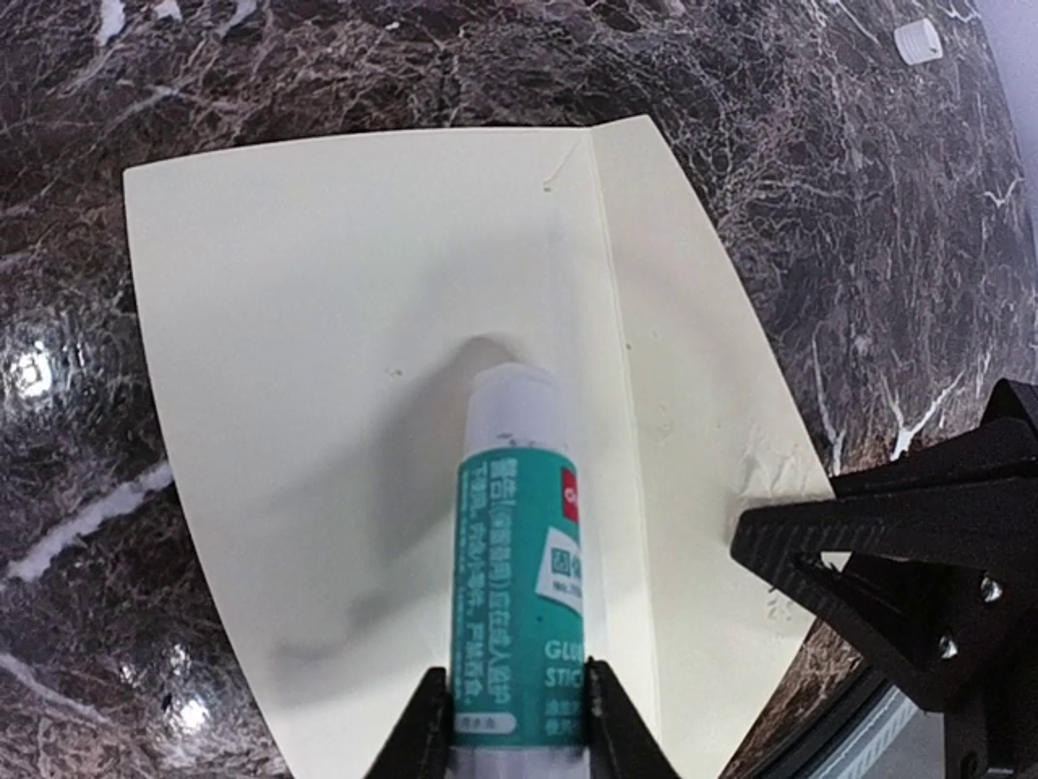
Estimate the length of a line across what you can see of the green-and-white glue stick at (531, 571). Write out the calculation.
True size ≈ 2.1 cm
Edges: (454, 571), (581, 571)
Size in the image = 581 - 454 = 127 px
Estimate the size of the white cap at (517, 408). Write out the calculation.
True size ≈ 1.8 cm
Edges: (467, 411), (561, 406)
Size in the image = √((561 - 467)² + (411 - 406)²) = 94 px
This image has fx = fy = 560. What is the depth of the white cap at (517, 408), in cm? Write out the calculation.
Depth = focal length · true size / size in the image = 560 · 1.8 / 94 = 10.7 cm
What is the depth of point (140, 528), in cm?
9.5
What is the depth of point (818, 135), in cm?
17.9
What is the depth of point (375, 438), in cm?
11.5
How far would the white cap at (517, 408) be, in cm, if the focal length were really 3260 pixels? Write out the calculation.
Depth = focal length · true size / size in the image = 3260 · 1.8 / 94 = 62.4 cm
